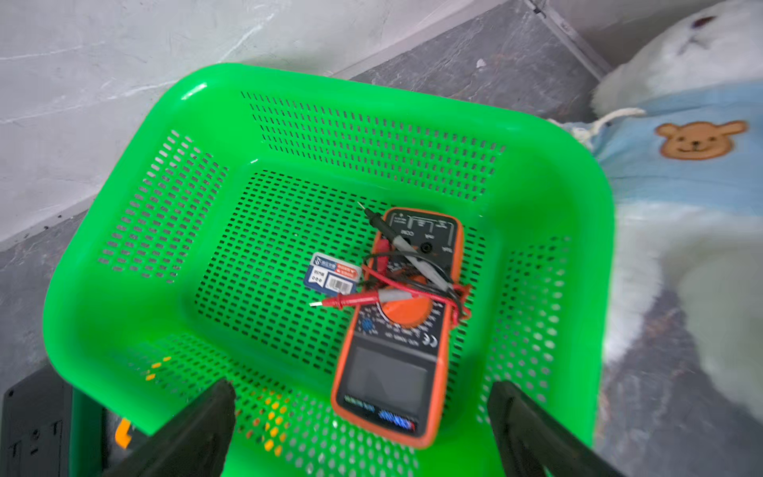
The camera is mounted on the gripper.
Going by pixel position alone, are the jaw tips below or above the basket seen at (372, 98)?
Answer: Below.
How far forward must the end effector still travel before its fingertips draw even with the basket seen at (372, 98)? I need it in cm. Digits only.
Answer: 17.6
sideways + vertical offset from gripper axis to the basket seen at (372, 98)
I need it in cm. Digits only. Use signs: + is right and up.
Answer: 0.1, 8.6
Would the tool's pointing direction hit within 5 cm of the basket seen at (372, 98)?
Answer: No.
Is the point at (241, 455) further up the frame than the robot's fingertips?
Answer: No.
